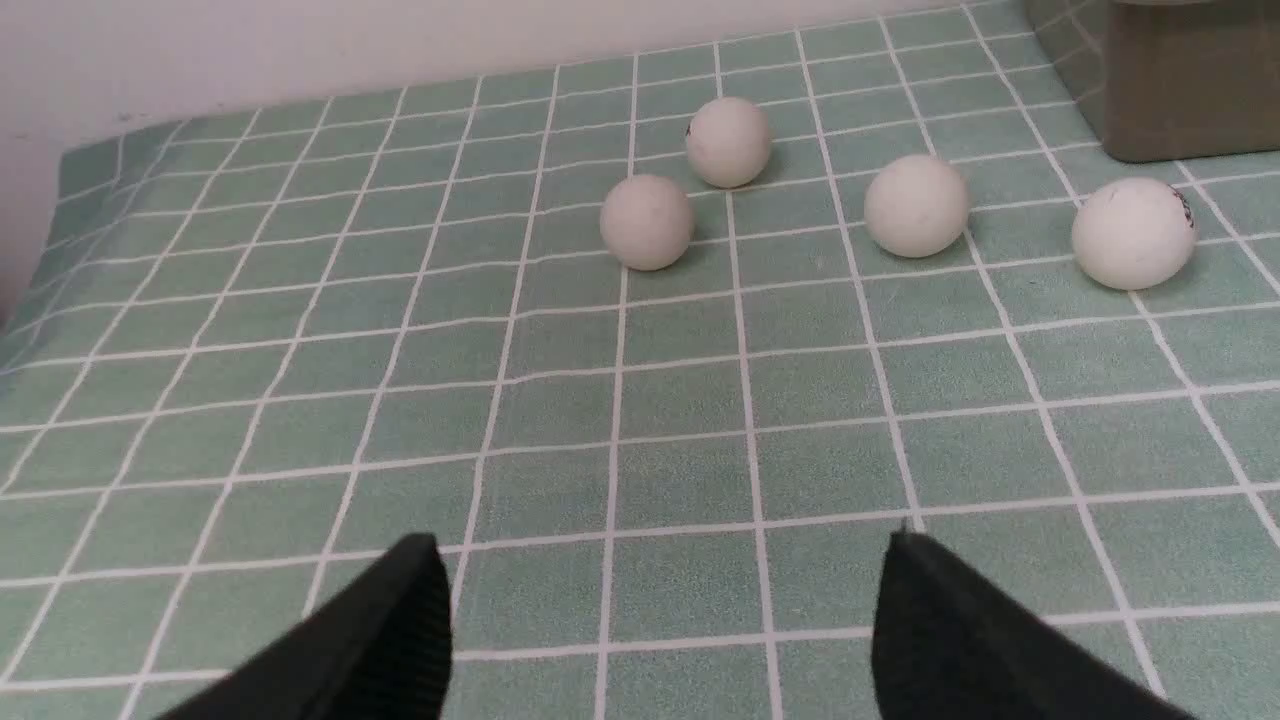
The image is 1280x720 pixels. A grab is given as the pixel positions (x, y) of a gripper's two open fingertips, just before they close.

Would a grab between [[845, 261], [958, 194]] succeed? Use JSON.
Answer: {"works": true}

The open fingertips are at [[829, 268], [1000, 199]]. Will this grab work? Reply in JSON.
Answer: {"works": true}

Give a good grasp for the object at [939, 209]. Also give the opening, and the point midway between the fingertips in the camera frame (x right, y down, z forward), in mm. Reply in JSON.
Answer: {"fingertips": [[837, 231], [996, 234]], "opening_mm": 61, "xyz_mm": [110, -56, 366]}

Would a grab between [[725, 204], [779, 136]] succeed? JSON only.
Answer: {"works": true}

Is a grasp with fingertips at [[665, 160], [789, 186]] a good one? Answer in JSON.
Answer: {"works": true}

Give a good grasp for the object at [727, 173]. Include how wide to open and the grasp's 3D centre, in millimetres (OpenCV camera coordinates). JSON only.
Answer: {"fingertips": [[666, 173], [796, 158]], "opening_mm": 61, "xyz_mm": [41, -96, 424]}

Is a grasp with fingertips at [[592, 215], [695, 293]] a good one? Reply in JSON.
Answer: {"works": true}

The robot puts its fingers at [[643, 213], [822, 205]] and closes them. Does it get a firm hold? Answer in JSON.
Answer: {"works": false, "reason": "slips"}

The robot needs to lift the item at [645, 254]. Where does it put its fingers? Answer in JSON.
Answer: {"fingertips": [[583, 258], [721, 234]]}

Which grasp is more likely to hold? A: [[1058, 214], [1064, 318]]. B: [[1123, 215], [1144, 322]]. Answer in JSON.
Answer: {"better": "B", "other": "slips"}

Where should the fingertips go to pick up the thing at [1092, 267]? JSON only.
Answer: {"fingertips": [[1003, 262], [1256, 271]]}

